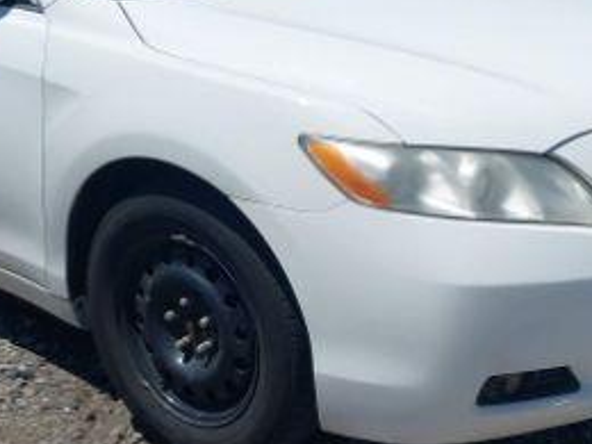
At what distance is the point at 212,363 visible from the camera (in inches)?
119

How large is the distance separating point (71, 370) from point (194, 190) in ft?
3.27

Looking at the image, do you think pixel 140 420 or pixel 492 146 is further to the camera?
pixel 140 420

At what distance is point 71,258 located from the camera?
3259 millimetres

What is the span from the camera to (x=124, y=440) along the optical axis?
3.28 metres

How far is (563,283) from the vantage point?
8.57 ft

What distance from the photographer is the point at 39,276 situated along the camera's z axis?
335 cm

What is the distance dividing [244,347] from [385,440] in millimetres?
400

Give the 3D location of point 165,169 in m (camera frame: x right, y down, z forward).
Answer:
(-0.31, -0.13, 2.97)

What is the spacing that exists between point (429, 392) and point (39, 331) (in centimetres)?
162

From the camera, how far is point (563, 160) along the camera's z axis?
8.77ft

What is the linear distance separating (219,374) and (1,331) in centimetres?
115

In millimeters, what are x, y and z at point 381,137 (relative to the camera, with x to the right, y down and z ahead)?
(180, -179, 2653)

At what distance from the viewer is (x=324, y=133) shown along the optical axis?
2.68m

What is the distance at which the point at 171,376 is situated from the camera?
3142mm

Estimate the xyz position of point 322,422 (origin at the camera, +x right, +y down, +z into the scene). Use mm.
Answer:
(57, 449, 2841)

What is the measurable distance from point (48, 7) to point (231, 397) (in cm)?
111

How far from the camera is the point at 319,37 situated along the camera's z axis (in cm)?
298

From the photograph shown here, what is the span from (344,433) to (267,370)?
223 millimetres
